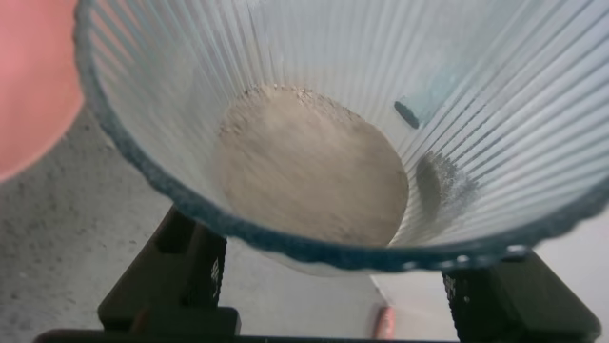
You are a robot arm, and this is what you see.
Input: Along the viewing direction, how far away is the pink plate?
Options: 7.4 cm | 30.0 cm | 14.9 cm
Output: 14.9 cm
